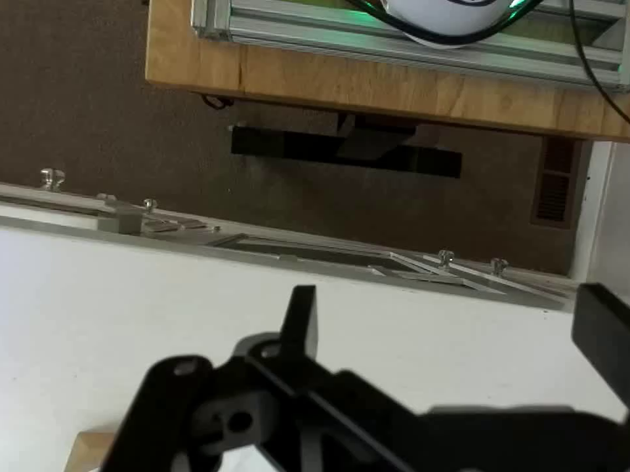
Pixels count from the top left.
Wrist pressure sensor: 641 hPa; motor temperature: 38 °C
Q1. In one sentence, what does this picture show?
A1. It shows a black gripper above a white surface, with a wooden table holding a metal frame across a gap of brown floor.

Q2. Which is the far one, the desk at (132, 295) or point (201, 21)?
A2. Point (201, 21)

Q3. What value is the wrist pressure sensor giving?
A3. The wrist pressure sensor reads 641 hPa.

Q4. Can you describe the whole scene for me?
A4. A black gripper reaches in from the bottom over a plain white surface. Beyond it is a row of pale fronts with shiny knobs, then a strip of brown floor with a vent on the right. At the top, a wooden tabletop holds a metal frame, some black cables and a white object lit by a green glow.

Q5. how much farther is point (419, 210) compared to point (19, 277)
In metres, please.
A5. 0.860 metres

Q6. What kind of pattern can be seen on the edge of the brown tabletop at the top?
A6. Wood grain

